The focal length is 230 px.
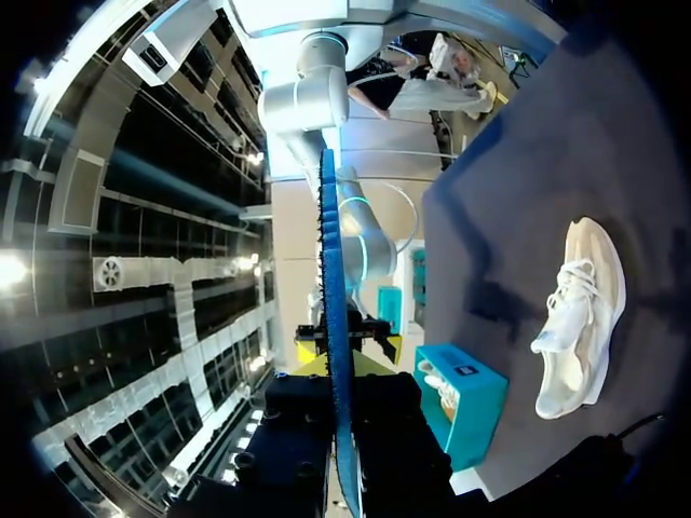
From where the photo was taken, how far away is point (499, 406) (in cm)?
37.2

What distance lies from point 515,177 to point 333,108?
412 mm

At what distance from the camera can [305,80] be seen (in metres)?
0.335

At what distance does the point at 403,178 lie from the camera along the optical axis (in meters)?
2.146

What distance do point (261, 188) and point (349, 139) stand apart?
238.86 inches

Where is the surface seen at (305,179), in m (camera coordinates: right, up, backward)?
(-0.379, 0.833, -2.116)

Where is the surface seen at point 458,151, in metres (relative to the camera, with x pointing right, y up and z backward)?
(1.167, 1.149, -1.908)

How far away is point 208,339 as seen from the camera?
535.1 cm

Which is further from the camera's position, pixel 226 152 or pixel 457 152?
pixel 226 152

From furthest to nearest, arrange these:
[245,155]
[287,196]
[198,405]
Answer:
[245,155], [198,405], [287,196]

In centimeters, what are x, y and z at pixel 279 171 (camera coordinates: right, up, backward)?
(-60.8, 88.1, -196.9)

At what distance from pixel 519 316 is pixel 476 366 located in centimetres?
19.8

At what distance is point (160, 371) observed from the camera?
11.314 ft

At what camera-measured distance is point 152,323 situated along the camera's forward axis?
12.009 feet

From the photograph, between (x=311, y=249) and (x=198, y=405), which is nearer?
(x=311, y=249)

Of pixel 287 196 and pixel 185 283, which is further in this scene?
pixel 185 283

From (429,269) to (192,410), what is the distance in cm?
667.4

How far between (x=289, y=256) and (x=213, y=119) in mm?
5247

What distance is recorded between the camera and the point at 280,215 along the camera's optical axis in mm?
2195

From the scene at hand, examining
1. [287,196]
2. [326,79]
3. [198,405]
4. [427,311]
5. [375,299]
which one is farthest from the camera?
[198,405]

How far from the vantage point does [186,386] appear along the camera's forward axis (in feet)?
13.683

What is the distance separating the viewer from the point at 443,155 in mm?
2047

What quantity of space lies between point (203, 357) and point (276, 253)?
496.1 centimetres
